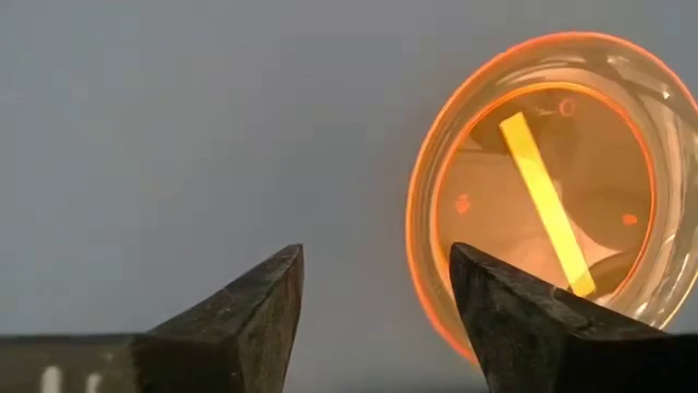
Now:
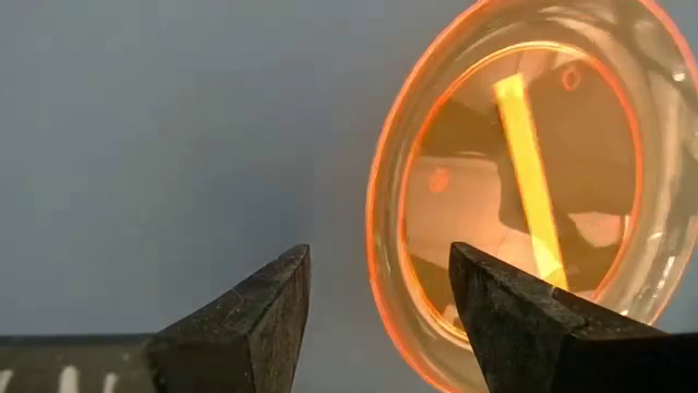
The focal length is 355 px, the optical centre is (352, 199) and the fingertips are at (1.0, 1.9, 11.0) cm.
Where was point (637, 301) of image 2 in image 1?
[656, 294]
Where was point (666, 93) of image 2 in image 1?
[659, 109]
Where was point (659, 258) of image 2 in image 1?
[673, 257]
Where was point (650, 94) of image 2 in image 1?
[645, 110]
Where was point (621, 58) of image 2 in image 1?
[608, 86]
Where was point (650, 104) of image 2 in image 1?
[647, 118]
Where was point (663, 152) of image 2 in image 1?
[669, 159]
